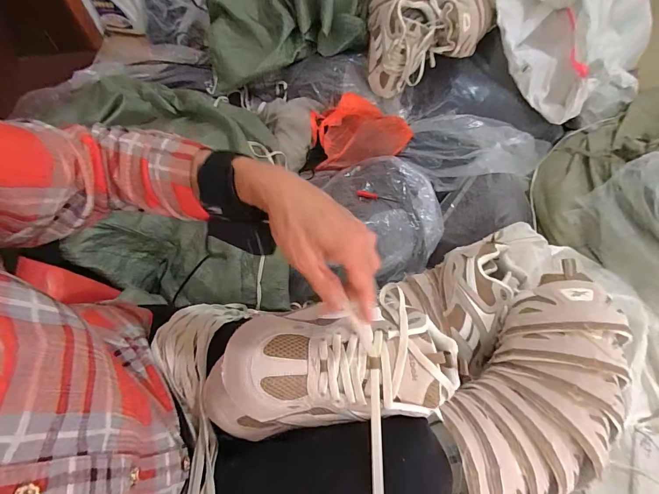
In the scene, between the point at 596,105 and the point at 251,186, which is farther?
the point at 596,105

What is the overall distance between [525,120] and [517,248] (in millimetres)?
449

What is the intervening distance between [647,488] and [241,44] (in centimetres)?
137.1

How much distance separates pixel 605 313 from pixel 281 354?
408 mm

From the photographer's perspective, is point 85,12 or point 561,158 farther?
point 85,12

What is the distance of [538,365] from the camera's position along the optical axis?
1.444 ft

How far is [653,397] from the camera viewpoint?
68.3 cm

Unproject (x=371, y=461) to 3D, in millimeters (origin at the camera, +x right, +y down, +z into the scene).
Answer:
(39, 199, 320)

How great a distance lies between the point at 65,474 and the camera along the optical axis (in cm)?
19.1

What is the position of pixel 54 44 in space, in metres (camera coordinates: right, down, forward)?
(-0.938, -0.691, 1.179)

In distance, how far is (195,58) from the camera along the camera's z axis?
1031mm

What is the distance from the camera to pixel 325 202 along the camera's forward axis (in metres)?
0.27

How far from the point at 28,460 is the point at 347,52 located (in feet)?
3.52

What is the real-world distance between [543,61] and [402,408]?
39.43 inches

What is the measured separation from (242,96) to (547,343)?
97.2cm

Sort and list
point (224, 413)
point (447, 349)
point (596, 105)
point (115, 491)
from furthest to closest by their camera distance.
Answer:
point (596, 105), point (447, 349), point (224, 413), point (115, 491)

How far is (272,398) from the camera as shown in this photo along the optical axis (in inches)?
12.58

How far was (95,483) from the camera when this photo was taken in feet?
0.67

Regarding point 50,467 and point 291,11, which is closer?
point 50,467

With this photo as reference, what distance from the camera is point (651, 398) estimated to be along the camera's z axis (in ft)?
2.25

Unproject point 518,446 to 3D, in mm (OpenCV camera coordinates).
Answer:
(222, 234, 405)

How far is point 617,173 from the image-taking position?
2.751ft

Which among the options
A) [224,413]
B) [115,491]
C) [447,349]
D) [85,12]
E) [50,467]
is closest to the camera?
[50,467]
